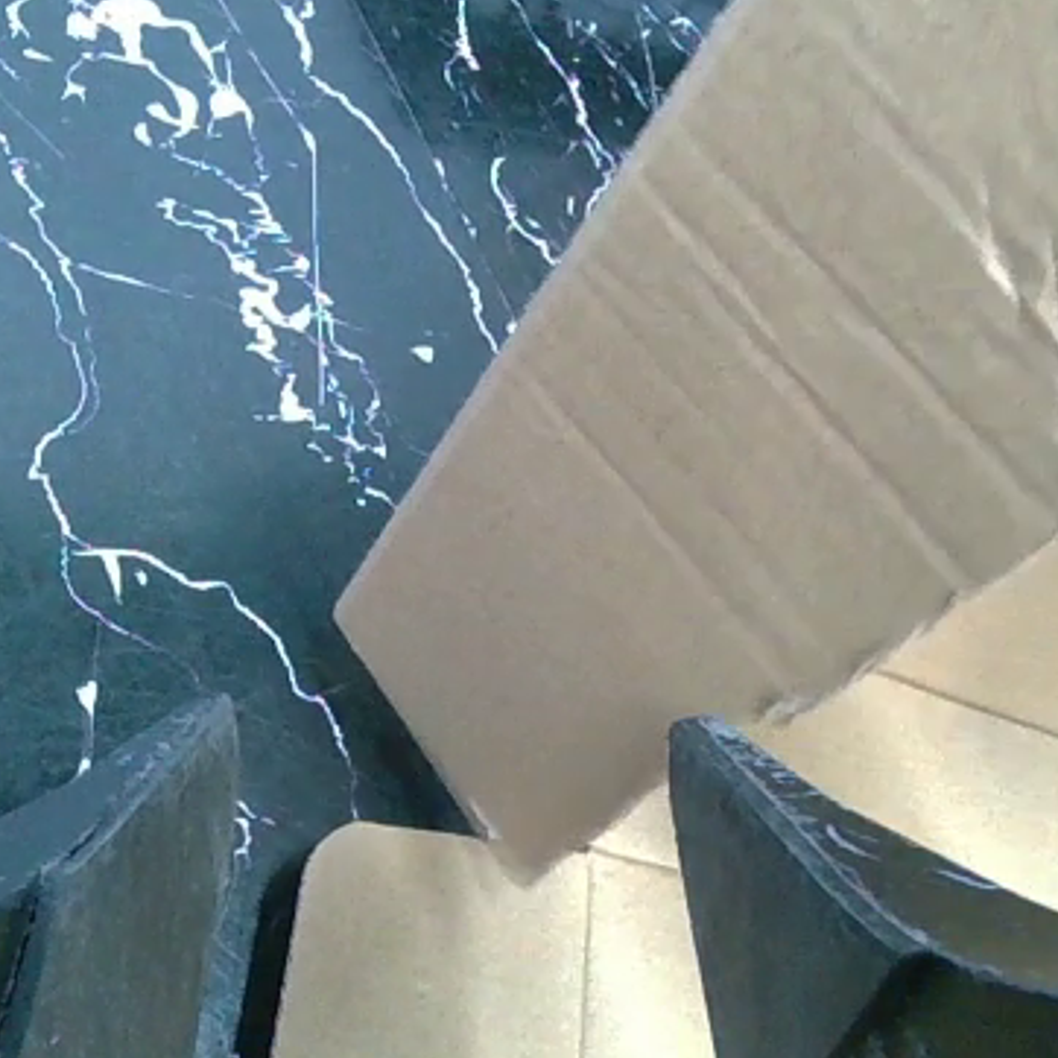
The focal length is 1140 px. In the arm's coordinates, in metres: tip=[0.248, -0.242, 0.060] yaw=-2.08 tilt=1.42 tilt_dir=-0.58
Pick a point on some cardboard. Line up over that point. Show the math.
Cardboard: at (1015, 153)
Spot straight below the gripper: (326, 853)
Error right in the image: about 0.021 m
Error up in the image: about 0.035 m
Image right, in the arm's axes = (cos(yaw), sin(yaw)) = (cos(-2.08), sin(-2.08)) = (-0.487, -0.873)
Image up, in the arm's axes = (-sin(yaw), cos(yaw)) = (0.873, -0.487)
Move = error right * image right + error up * image up = 0.021 * (-0.487, -0.873) + 0.035 * (0.873, -0.487) = (0.020, -0.035) m
Target = tip + move = (0.248, -0.242) + (0.020, -0.035) = (0.268, -0.277) m
Distance to move = sqrt(0.020^2 + (-0.035)^2) = 0.040 m
Lined up already (within 0.02 m)? 0.040 >= 0.02, so no
